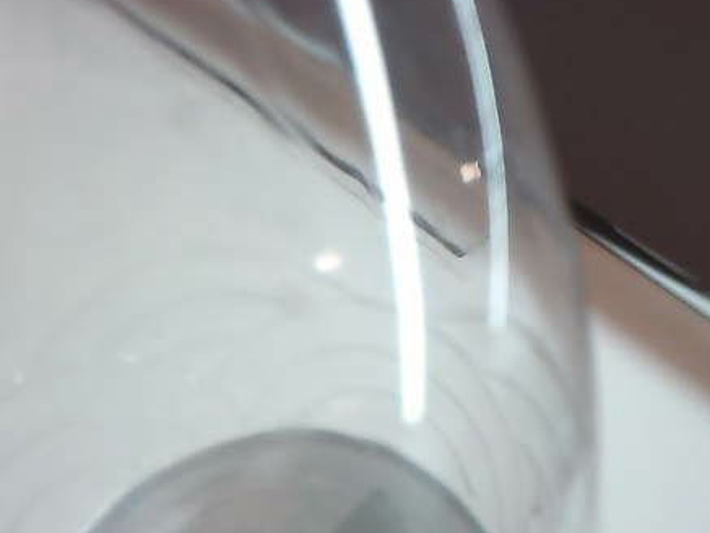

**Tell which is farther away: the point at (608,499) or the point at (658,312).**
point at (658,312)

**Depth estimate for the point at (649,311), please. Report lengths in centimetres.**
49.3

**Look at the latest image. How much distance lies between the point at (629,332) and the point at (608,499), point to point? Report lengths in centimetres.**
15.6

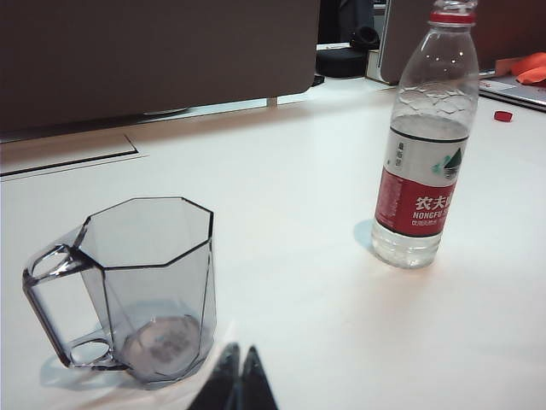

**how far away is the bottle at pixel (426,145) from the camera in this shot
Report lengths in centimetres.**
31.0

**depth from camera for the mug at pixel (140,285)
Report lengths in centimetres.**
21.1

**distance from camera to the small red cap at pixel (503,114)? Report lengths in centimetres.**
78.8

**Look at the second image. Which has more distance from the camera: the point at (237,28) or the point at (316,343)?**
point at (237,28)

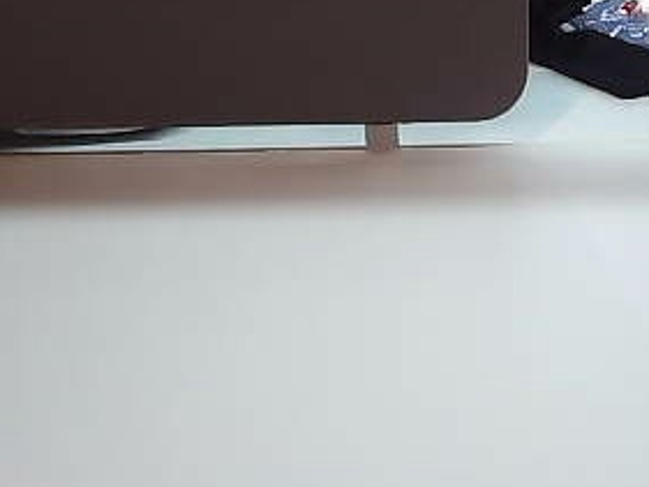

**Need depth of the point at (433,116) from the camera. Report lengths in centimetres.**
71.4

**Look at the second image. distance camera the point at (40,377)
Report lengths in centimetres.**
26.2

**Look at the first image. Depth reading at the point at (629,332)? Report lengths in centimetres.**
45.7

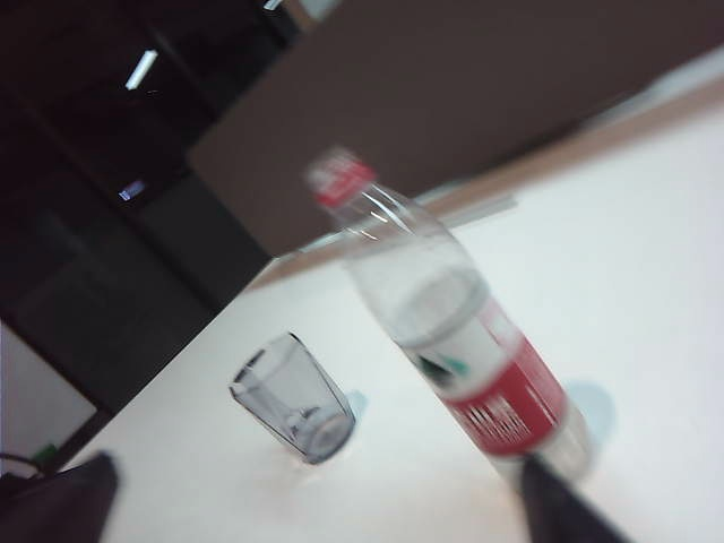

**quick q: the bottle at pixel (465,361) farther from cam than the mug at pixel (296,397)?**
no

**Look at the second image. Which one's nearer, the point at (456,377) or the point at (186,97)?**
point at (456,377)

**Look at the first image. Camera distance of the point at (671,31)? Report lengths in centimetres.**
47.5

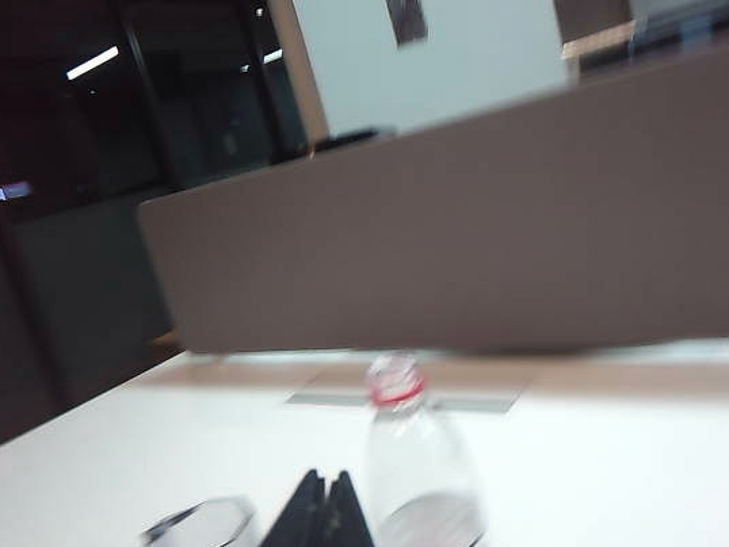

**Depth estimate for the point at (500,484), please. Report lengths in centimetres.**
60.1

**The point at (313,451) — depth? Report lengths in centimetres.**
77.9

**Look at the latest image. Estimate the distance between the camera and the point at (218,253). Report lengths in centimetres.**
116.5

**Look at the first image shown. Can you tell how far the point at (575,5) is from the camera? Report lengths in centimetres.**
50.4

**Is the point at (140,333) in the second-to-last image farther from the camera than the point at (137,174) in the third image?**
yes

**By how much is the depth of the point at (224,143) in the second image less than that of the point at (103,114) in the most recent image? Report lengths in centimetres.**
313.3

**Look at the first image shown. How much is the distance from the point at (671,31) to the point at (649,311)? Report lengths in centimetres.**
17.9

